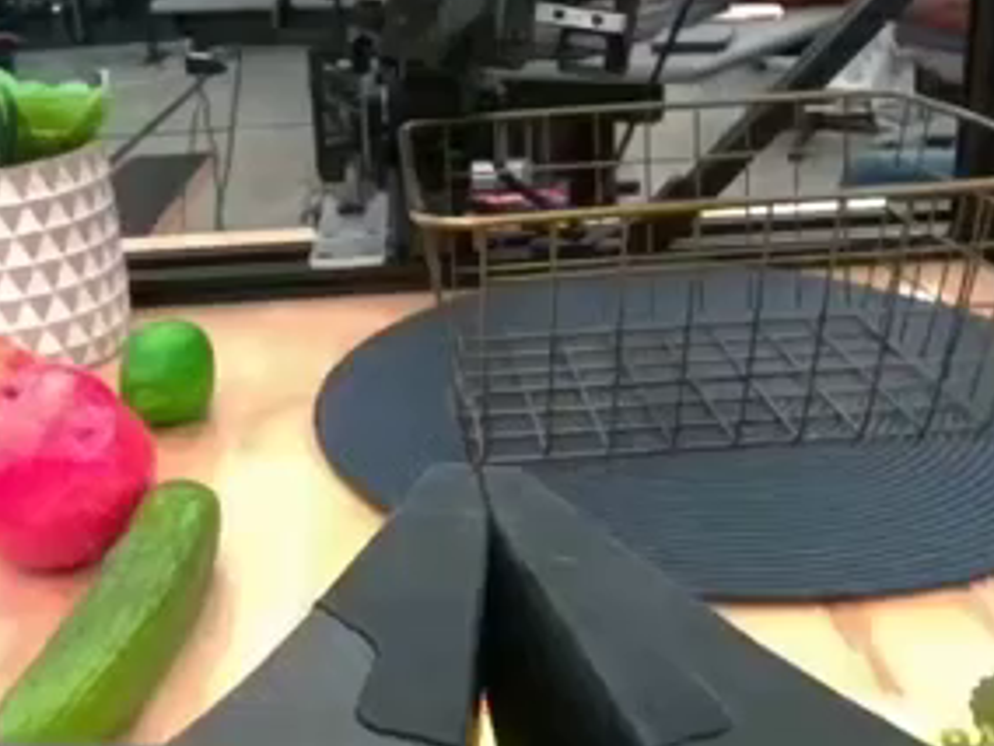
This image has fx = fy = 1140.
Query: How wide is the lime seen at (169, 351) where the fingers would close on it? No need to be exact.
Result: Approx. 4 cm
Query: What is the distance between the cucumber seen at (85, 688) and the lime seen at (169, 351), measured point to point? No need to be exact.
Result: Approx. 25 cm
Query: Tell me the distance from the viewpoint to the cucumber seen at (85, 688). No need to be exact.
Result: Approx. 34 cm
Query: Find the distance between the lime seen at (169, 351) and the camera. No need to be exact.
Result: Approx. 57 cm
